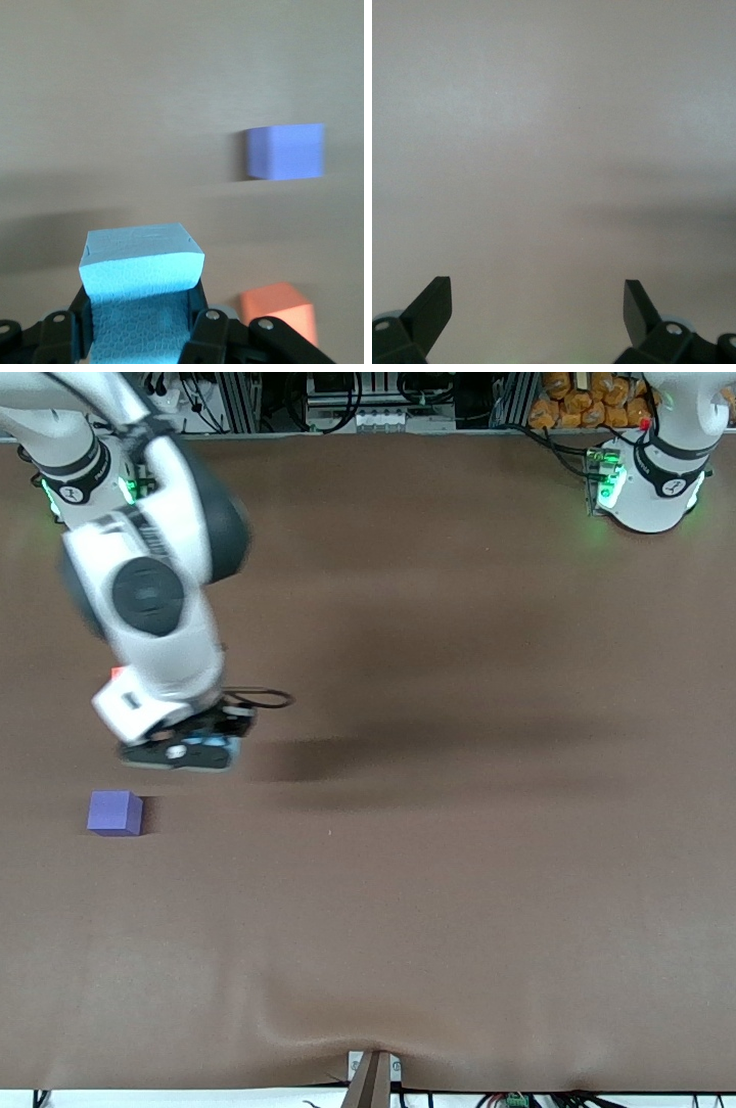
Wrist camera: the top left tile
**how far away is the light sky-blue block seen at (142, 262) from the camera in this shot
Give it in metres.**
It's roughly 0.132 metres from the lens.

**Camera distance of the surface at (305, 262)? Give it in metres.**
Somewhere near 0.415 metres.

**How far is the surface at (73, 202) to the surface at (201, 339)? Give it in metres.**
The distance is about 0.284 metres.

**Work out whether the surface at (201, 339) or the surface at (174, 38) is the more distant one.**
The surface at (174, 38) is further.

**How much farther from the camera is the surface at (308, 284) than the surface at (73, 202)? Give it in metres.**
By about 0.077 metres.

